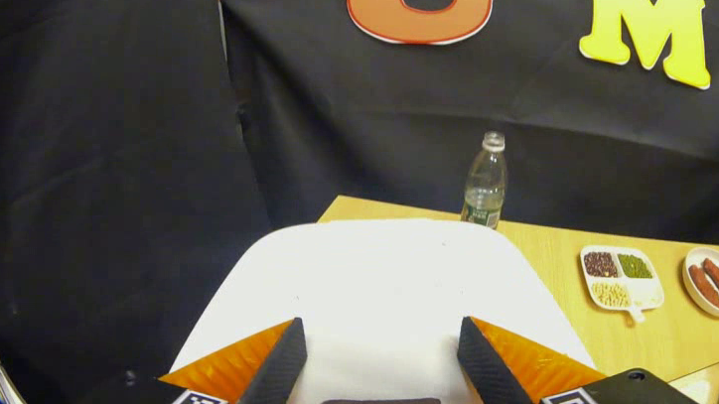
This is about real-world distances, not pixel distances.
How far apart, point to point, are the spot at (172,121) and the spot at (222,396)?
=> 63 centimeters
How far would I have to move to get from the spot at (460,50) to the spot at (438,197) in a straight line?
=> 36 centimeters
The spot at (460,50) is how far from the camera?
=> 50 centimeters
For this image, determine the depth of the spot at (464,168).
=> 63 centimeters
